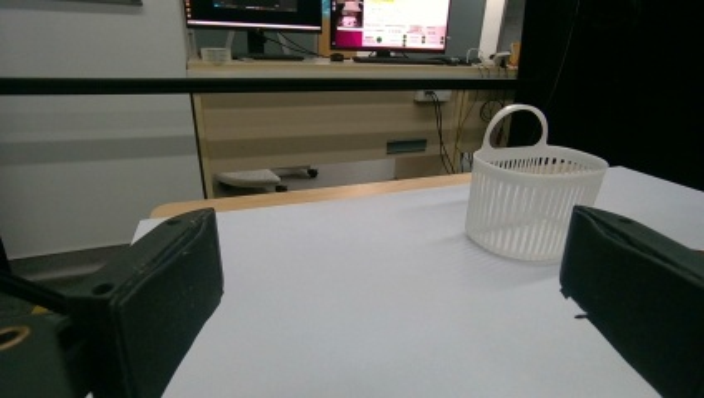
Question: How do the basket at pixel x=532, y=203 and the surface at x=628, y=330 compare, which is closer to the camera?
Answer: The surface at x=628, y=330

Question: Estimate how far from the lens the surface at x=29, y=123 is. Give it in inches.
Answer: 45.4 inches

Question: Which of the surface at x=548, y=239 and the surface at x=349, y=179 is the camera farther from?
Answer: The surface at x=349, y=179

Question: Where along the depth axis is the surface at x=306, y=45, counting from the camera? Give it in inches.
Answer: 72.8 inches

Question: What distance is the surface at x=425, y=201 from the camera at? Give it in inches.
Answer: 19.6 inches

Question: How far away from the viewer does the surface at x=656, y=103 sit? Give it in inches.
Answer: 49.7 inches

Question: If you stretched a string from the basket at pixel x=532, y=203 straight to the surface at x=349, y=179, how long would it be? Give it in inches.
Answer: 76.7 inches

